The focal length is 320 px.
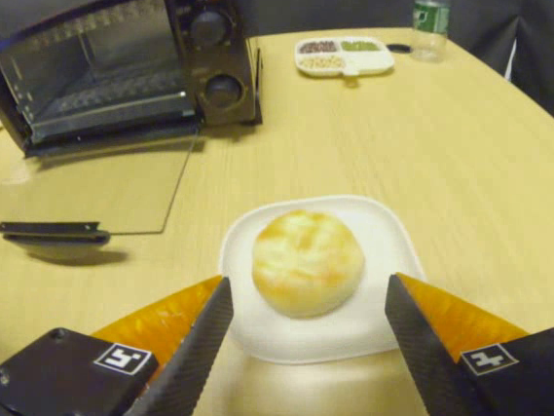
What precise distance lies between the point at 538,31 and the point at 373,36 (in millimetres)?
575

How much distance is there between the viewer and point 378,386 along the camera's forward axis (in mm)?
156

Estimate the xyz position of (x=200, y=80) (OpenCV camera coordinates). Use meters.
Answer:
(-0.082, -0.144, 0.289)

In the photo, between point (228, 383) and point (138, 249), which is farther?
point (138, 249)

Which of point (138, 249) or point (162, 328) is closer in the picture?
point (162, 328)

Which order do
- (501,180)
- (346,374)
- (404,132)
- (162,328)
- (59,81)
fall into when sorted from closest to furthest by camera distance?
1. (162,328)
2. (346,374)
3. (501,180)
4. (404,132)
5. (59,81)

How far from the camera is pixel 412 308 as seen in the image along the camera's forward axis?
114 millimetres

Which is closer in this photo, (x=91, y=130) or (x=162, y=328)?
(x=162, y=328)

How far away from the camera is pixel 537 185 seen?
22.2cm

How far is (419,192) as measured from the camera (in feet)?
0.821

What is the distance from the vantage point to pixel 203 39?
0.805ft

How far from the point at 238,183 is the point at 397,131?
18.0 centimetres

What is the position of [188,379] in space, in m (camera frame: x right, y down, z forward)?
(-0.031, 0.068, 0.089)

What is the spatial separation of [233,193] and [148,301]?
0.132 metres

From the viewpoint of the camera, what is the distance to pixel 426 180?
25.8 centimetres

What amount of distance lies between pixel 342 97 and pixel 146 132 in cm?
24.2

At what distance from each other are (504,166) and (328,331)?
0.241m

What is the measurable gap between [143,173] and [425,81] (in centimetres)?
39.2

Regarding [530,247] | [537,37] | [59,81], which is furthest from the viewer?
[537,37]

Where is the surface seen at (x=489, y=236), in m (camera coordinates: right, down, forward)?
(0.166, 0.032, 0.207)

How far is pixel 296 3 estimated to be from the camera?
0.627m

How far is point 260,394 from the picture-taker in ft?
0.539

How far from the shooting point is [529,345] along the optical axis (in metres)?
0.066
